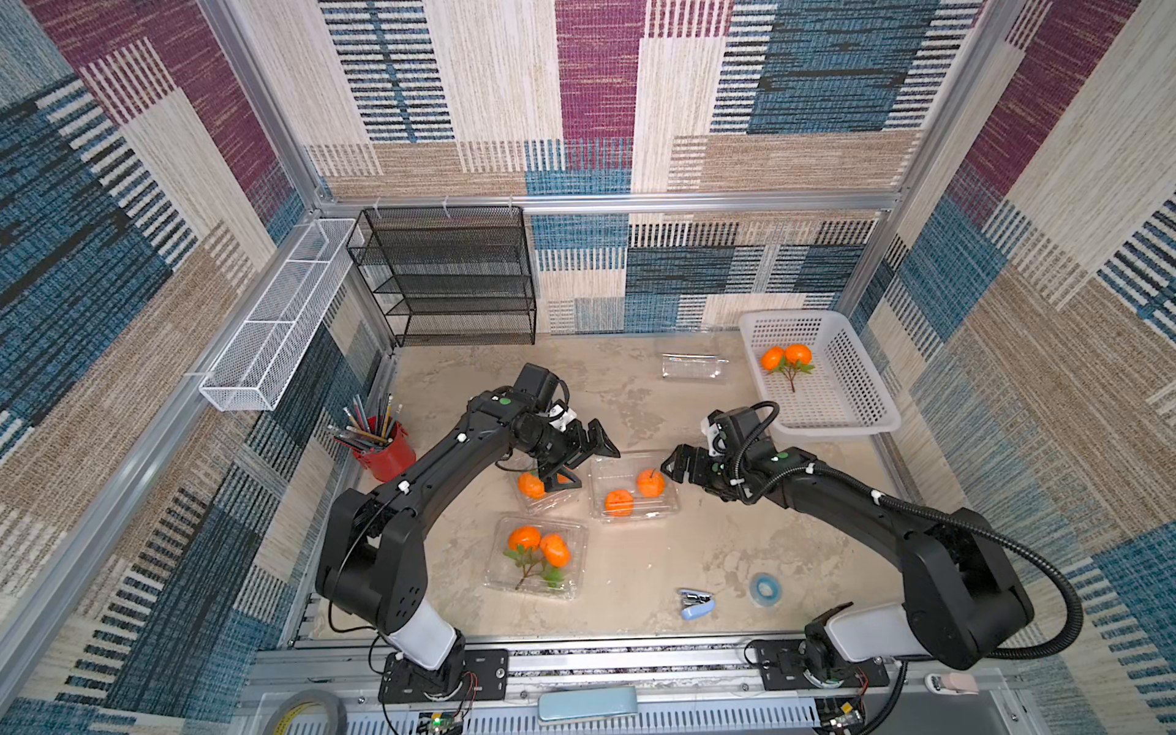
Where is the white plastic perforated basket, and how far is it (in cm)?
(817, 375), 113.9 cm
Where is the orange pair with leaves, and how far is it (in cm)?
(790, 359), 111.8 cm
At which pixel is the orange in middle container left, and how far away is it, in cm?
(620, 502), 89.4 cm
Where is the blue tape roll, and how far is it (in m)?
(765, 590), 0.830 m
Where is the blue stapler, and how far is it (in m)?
(701, 604), 0.803 m
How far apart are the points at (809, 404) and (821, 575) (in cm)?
38.8
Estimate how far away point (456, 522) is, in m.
0.914
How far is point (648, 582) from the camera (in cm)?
84.6
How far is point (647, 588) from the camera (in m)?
0.843
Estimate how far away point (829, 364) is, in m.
1.142
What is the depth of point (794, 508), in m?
0.622
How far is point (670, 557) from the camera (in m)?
0.872
